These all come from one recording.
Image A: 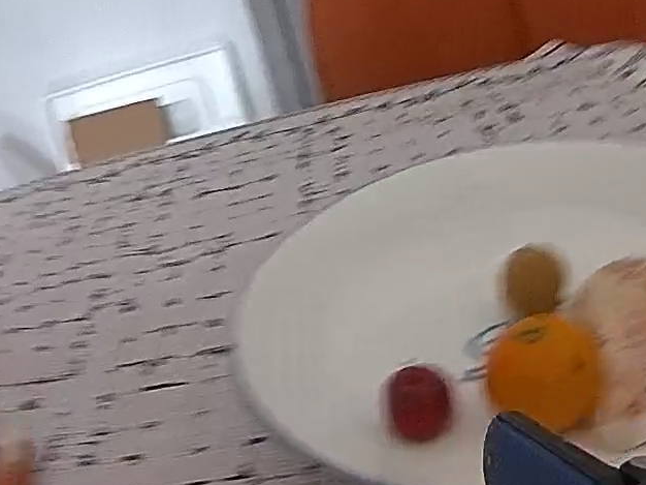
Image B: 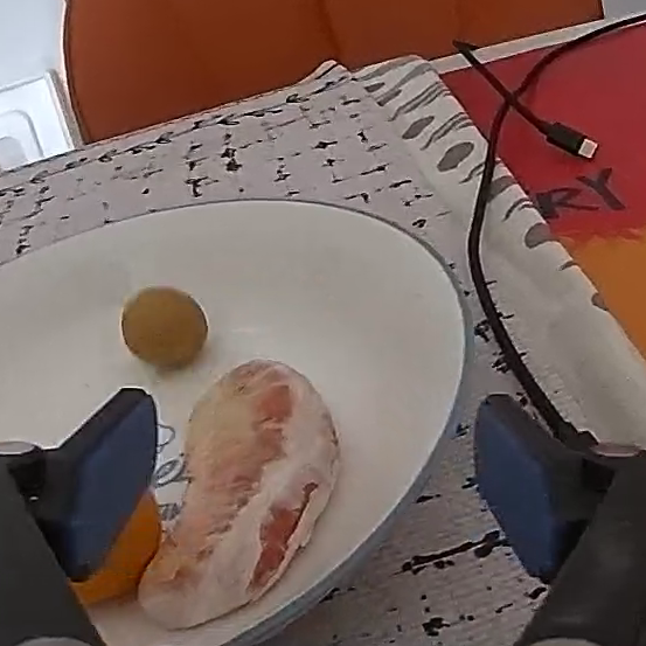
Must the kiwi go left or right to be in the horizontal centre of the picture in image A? Left
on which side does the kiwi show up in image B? Left
